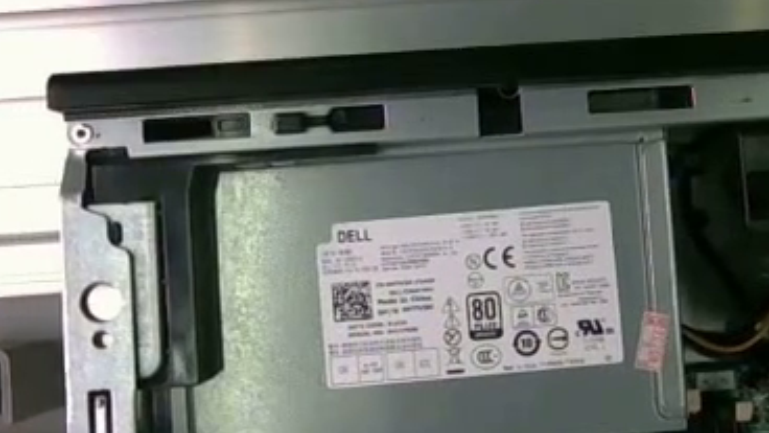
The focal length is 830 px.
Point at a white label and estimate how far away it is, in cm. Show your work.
Position in the image: (506, 291)
Edges: (322, 307), (616, 282)
Span in pixels = sqrt((616 - 322)^2 + (307 - 282)^2) = 295 px
Actual span: about 7.7 cm
Depth = focal length * actual span / span in pixels = 830 * 7.7 / 295 = 21.7 cm
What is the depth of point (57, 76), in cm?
20.2
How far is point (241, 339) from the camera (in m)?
0.214
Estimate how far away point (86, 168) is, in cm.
20.3
